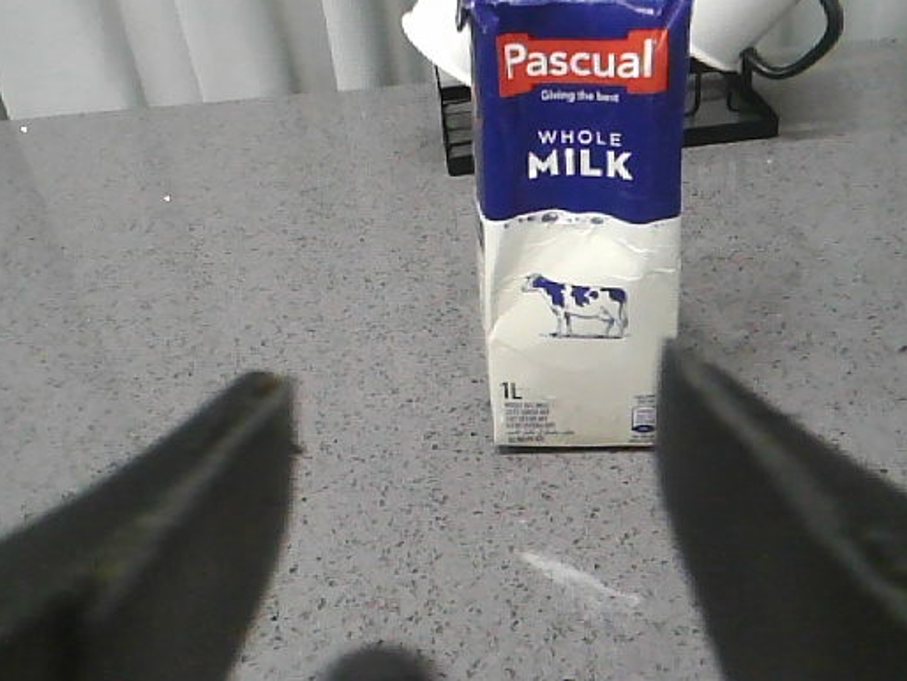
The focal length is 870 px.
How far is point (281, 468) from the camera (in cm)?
11.1
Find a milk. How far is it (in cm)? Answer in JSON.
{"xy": [579, 57], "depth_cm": 27.5}
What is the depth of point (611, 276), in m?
0.309
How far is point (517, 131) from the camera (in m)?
0.289
